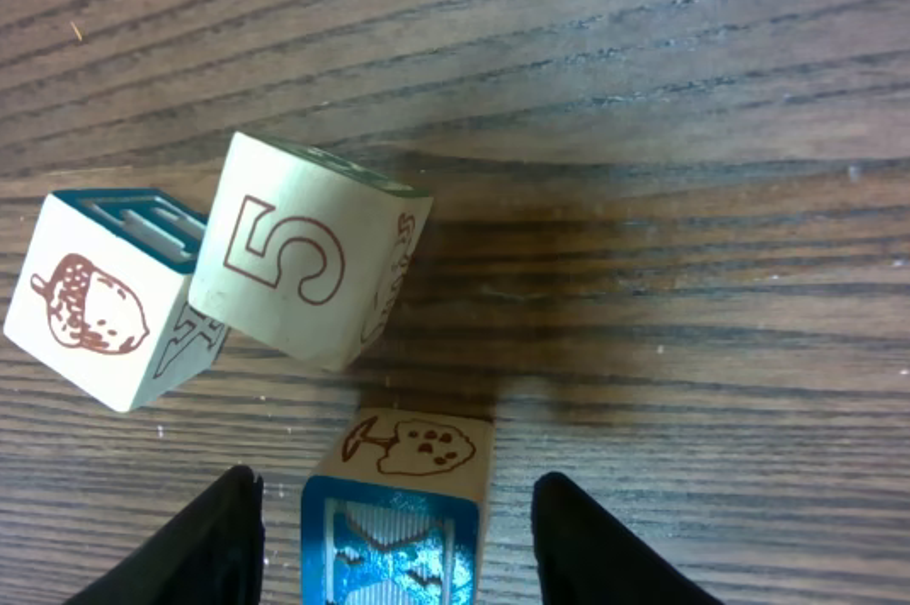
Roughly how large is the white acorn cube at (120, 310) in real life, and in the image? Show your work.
True size ≈ 4.5 cm
Edges: (92, 395), (160, 192)
Size in pixels = sqrt((160 - 92)^2 + (395 - 192)^2) = 214 px
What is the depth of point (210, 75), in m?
0.12
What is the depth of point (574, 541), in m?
0.07
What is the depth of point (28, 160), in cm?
12.9
